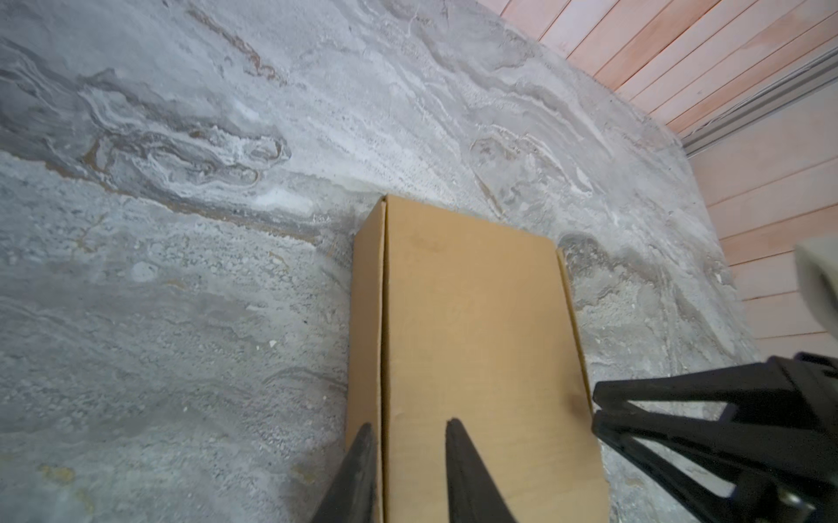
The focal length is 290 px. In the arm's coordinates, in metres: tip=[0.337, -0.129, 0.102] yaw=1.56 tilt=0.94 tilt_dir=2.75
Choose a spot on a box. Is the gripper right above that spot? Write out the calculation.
Box: at (464, 344)
Where the gripper would land: (342, 416)
Error right in the image ≈ 0.050 m
Error up in the image ≈ 0.035 m
Image right, in the arm's axes = (cos(yaw), sin(yaw)) = (cos(1.56), sin(1.56)) = (0.011, 1.000)
Image up, in the arm's axes = (-sin(yaw), cos(yaw)) = (-1.000, 0.011)
Move = error right · image right + error up · image up = 0.050 · (0.011, 1.000) + 0.035 · (-1.000, 0.011) = (-0.034, 0.050) m
New position = tip + move = (0.337, -0.129) + (-0.034, 0.050) = (0.303, -0.079) m
Distance to move = √((-0.034)² + 0.050²) = 0.060 m
Lined up (within 0.02 m)? 0.060 ≥ 0.02, so no
